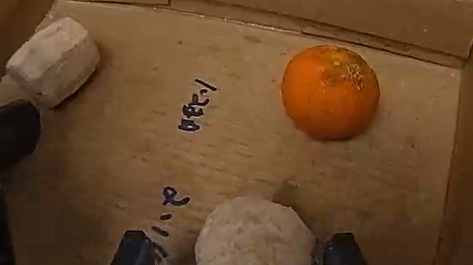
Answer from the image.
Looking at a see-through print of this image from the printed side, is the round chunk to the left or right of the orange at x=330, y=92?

left

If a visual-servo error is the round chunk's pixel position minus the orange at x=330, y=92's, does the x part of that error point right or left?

left

